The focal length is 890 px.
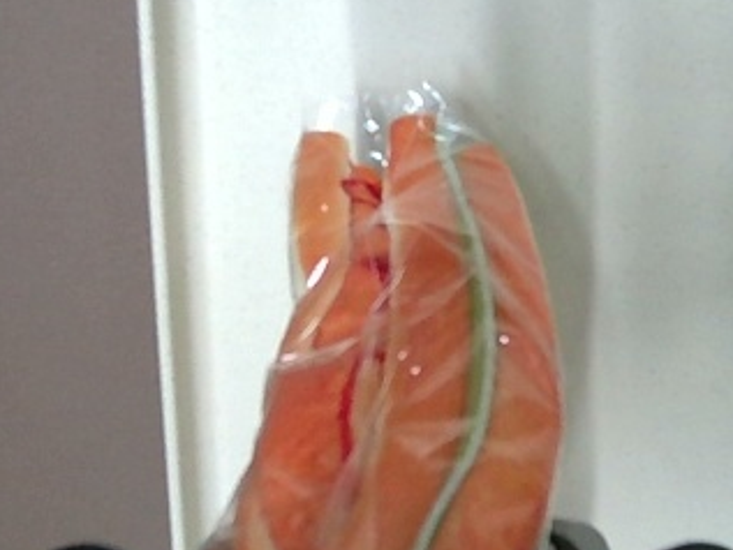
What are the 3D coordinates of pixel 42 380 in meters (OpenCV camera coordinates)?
(-0.087, 0.028, 0.261)

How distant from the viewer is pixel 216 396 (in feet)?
0.818

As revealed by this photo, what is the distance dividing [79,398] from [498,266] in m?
0.165

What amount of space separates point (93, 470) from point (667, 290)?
0.166 metres

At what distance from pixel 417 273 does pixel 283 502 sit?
0.037 m

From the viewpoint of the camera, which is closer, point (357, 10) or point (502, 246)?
point (502, 246)

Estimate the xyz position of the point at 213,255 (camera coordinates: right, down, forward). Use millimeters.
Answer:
(-38, -6, 236)

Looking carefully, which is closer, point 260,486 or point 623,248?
point 260,486

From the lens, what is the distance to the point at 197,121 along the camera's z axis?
22.5 cm

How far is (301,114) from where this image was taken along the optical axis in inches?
8.65

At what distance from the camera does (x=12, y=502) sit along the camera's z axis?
0.276 metres

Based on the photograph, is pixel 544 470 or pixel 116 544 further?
pixel 116 544

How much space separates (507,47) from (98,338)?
5.30 inches

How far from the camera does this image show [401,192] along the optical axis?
0.483 feet

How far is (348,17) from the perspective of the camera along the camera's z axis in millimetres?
210

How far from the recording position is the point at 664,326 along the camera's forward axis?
222 millimetres

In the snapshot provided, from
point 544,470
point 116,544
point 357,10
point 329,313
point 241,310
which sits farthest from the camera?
point 116,544

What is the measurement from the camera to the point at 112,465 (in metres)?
0.266

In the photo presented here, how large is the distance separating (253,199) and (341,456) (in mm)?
126

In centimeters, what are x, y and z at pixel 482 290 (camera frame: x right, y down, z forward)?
(1.6, 0.2, 12.6)

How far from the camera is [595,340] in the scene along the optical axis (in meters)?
0.227

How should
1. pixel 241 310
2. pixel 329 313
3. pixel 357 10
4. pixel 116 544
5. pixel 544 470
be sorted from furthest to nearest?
pixel 116 544, pixel 241 310, pixel 357 10, pixel 329 313, pixel 544 470

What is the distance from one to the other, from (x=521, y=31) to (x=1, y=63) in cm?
13.1
